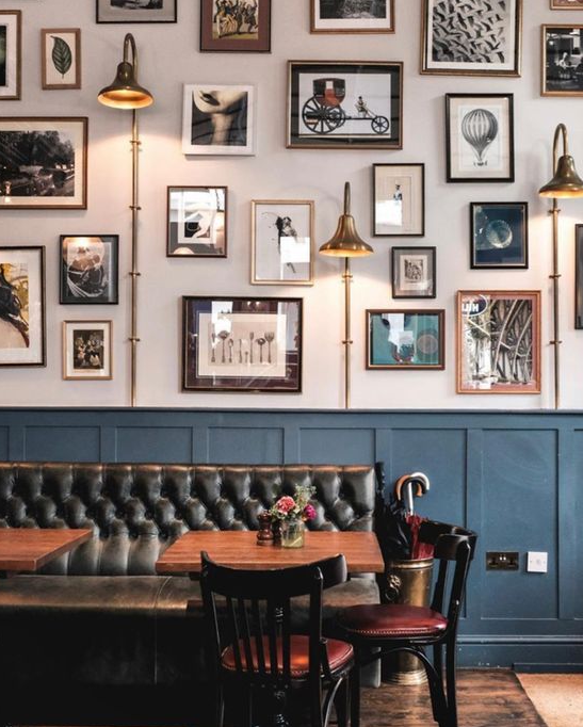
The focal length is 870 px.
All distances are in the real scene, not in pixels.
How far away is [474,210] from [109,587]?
3006 millimetres

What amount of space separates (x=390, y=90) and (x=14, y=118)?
2279 millimetres

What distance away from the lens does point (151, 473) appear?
4.98 m

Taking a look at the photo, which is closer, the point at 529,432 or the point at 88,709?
the point at 88,709

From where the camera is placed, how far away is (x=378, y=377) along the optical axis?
524 centimetres

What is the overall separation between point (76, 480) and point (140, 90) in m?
2.20

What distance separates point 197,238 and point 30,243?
40.2 inches

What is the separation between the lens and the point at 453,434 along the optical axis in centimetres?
517

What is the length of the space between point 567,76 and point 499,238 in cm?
107

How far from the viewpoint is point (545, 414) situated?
16.9ft

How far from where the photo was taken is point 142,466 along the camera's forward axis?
5012 millimetres

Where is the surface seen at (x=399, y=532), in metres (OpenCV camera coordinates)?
(0.60, 0.95, 4.82)

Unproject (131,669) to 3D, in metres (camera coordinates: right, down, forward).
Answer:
(-0.77, 1.47, 4.15)

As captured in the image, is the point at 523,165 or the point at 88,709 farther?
the point at 523,165

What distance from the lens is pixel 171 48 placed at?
5385mm

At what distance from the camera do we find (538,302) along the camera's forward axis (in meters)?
5.22

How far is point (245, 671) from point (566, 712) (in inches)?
81.4

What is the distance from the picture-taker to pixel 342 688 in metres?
3.38

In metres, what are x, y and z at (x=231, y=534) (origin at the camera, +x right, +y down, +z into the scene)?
(-0.29, 0.83, 4.22)

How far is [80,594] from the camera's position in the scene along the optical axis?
427 cm

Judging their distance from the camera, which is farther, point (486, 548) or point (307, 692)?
point (486, 548)
